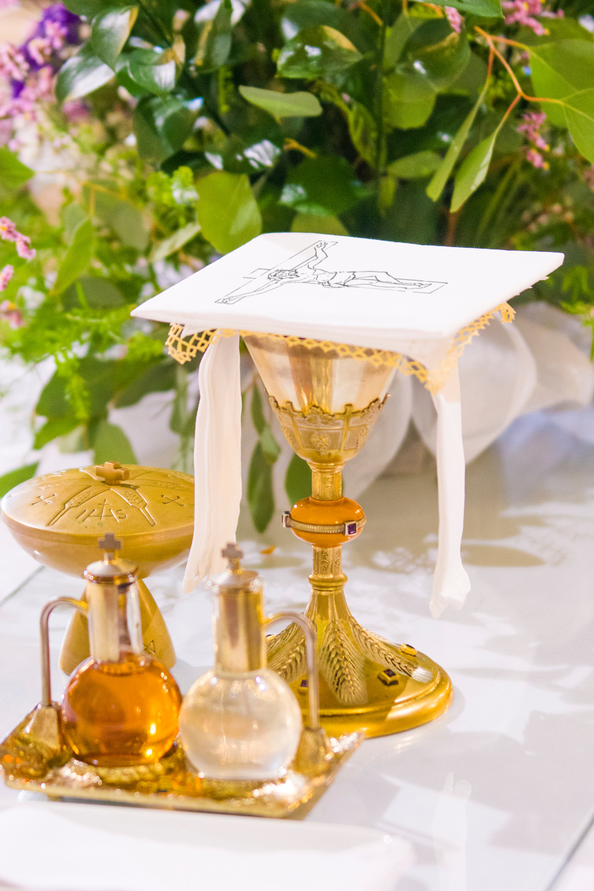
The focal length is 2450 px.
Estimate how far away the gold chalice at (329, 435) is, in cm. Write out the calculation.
Edges: (299, 343), (369, 737)
Physical span ≈ 20.9 cm
Span in the image = sqrt((369 - 299)^2 + (737 - 343)^2) = 400 px
Depth = focal length * physical span / span in the image = 2450 * 20.9 / 400 = 128.0 cm
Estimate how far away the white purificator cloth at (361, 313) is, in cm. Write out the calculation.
Edges: (134, 313), (510, 313)
Physical span ≈ 18.8 cm
Span in the image = 510 - 134 = 376 px
Depth = focal length * physical span / span in the image = 2450 * 18.8 / 376 = 122.5 cm
